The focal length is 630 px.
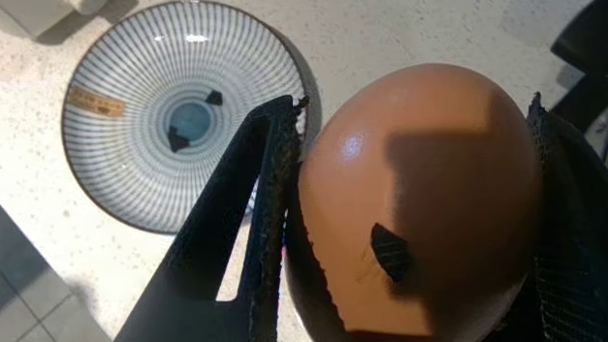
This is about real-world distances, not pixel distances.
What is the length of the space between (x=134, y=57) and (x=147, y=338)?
1.458 feet

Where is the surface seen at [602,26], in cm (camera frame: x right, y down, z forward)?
(17.8, -8.6, 35.5)

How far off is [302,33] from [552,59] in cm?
20.0

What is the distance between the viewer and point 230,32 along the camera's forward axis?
0.483 metres

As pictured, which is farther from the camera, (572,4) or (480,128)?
(572,4)

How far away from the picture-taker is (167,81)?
492mm

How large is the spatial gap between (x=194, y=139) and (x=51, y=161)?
112mm

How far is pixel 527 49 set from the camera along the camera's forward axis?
48.1 cm

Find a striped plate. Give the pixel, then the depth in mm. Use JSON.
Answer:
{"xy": [153, 56], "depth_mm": 493}

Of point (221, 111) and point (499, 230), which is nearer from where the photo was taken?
point (499, 230)

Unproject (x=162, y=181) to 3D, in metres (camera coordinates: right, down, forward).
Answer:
(-0.105, 0.007, 0.476)

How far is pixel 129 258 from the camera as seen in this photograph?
47.7 cm

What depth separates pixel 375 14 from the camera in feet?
1.632

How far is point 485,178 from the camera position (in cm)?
9.1

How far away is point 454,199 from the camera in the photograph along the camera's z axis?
0.295 feet

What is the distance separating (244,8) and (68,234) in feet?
0.731

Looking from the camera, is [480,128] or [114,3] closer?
[480,128]

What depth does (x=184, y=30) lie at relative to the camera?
489 millimetres
